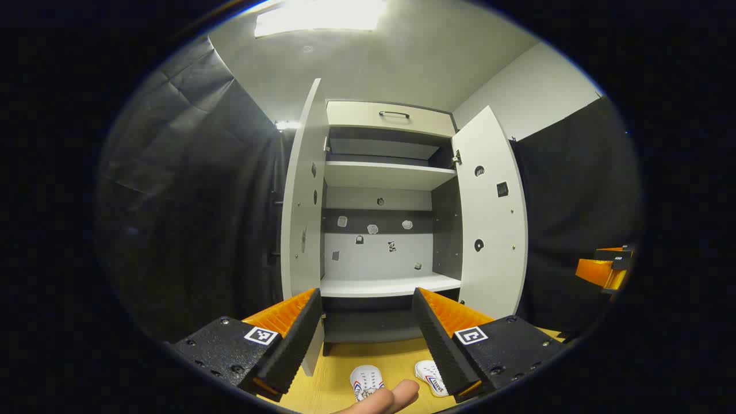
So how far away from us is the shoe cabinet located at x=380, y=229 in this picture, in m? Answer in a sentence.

The shoe cabinet located at x=380, y=229 has a depth from the camera of 0.772 meters.

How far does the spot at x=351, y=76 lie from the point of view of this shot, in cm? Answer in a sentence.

The distance from the camera to the spot at x=351, y=76 is 154.7 centimeters.

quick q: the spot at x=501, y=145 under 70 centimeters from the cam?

yep

